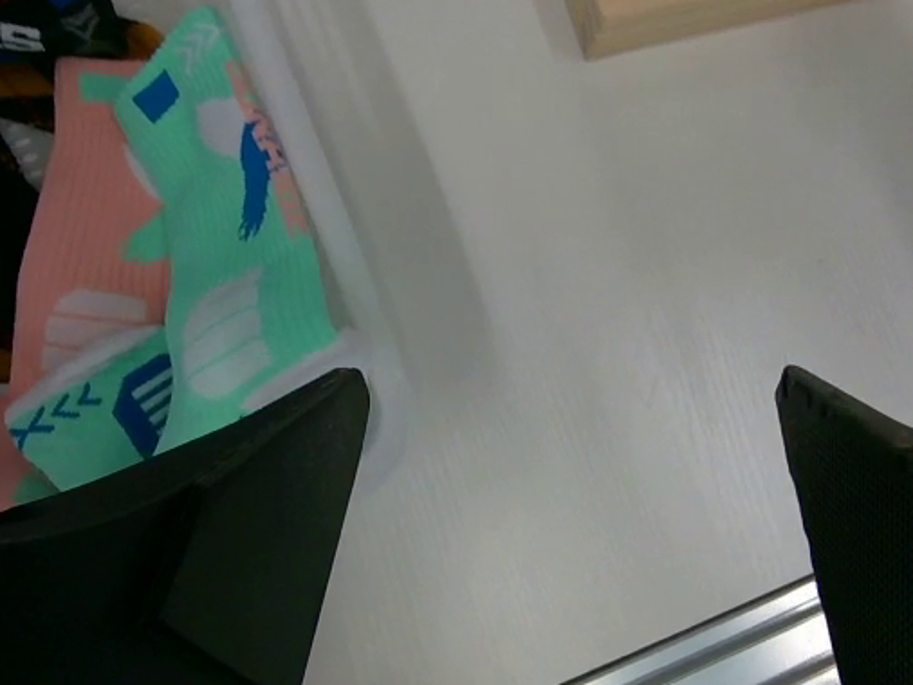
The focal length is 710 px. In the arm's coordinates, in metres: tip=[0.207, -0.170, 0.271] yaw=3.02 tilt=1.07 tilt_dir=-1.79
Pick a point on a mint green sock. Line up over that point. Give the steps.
Mint green sock: pixel (248, 319)
Going straight down, the gripper lands at: (492, 415)
Offset right in the picture ≈ -0.103 m
Offset up in the picture ≈ 0.033 m
Picture right, in the arm's axes = (cos(yaw), sin(yaw)) = (cos(3.02), sin(3.02)) = (-0.993, 0.121)
Picture up, in the arm's axes = (-sin(yaw), cos(yaw)) = (-0.121, -0.993)
Move = offset right × picture right + offset up × picture up = -0.103 × (-0.993, 0.121) + 0.033 × (-0.121, -0.993) = (0.098, -0.045) m
Target = tip + move = (0.207, -0.170) + (0.098, -0.045) = (0.305, -0.215) m
Distance to move = √(0.098² + (-0.045)²) = 0.108 m
Lined up already (within 0.02 m)? 0.108 ≥ 0.02, so no
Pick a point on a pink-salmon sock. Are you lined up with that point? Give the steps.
Pink-salmon sock: pixel (94, 271)
Going straight down, the gripper lands at: (492, 415)
Offset right in the picture ≈ -0.197 m
Offset up in the picture ≈ 0.067 m
Picture right, in the arm's axes = (cos(yaw), sin(yaw)) = (cos(3.02), sin(3.02)) = (-0.993, 0.121)
Picture up, in the arm's axes = (-sin(yaw), cos(yaw)) = (-0.121, -0.993)
Move = offset right × picture right + offset up × picture up = -0.197 × (-0.993, 0.121) + 0.067 × (-0.121, -0.993) = (0.188, -0.090) m
Target = tip + move = (0.207, -0.170) + (0.188, -0.090) = (0.395, -0.260) m
Distance to move = √(0.188² + (-0.090)²) = 0.208 m
Lined up (within 0.02 m)? 0.208 ≥ 0.02, so no
